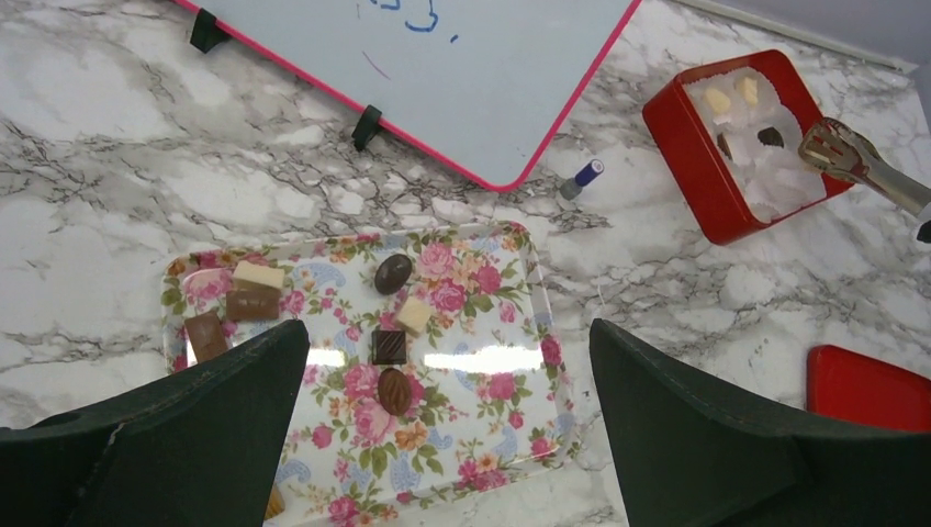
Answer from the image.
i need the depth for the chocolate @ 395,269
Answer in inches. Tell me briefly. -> The depth is 14.8 inches.
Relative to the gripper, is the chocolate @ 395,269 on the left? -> yep
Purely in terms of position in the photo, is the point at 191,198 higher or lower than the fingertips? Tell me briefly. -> The point at 191,198 is higher in the photo.
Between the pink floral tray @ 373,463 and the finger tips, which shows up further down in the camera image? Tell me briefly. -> In the camera image, the pink floral tray @ 373,463 appears further down.
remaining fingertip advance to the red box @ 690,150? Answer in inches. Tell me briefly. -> Approximately 13.0 inches.
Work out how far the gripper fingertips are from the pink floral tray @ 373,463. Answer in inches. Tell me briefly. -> It measures 9.8 inches.
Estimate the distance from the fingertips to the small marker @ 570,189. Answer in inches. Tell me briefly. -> 13.5 inches.
